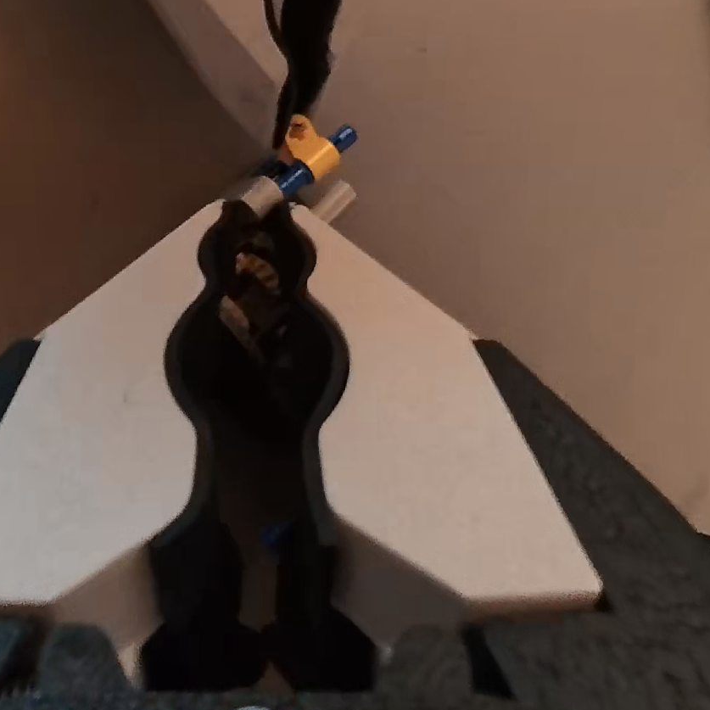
[INFO] point column 242, row 626 distance from viewpoint: 17 centimetres
[INFO] camera depth of point column 195, row 195: 16 centimetres
[INFO] line length point column 195, row 195 to point column 242, row 626: 11 centimetres
